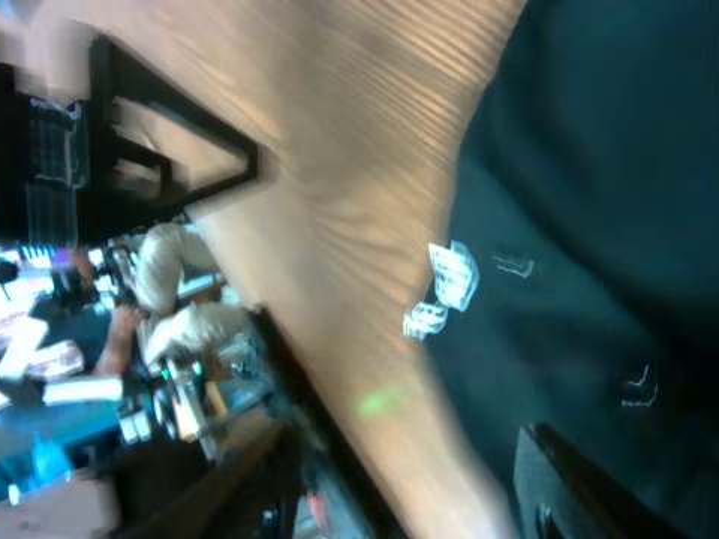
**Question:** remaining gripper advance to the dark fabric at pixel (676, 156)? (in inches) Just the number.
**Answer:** 2.1

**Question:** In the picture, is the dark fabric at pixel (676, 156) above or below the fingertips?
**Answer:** above

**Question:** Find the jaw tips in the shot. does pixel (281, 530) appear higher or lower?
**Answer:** lower

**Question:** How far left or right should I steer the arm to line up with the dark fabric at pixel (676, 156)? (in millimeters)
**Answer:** 69 right

